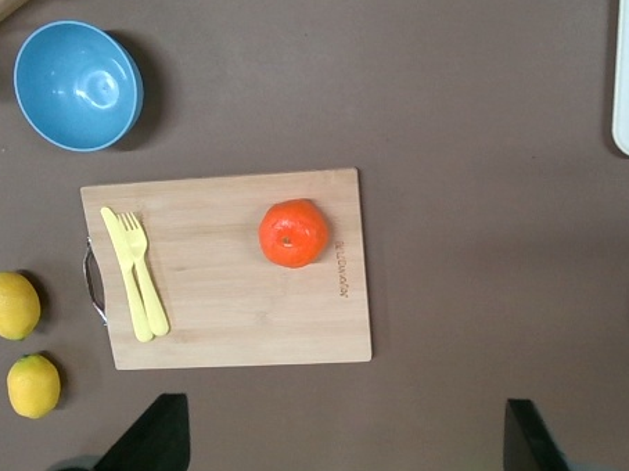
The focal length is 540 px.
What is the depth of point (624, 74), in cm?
58.7
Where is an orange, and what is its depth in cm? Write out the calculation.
Position in the image: (295, 233)
Edges: (259, 234), (329, 234)
Size in pixels = 329 − 259 = 70 px
True size ≈ 7.6 cm
Depth = focal length × true size ÷ size in pixels = 540 × 7.6 ÷ 70 = 58.6 cm
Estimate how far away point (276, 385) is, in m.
0.693
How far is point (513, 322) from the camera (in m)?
0.660
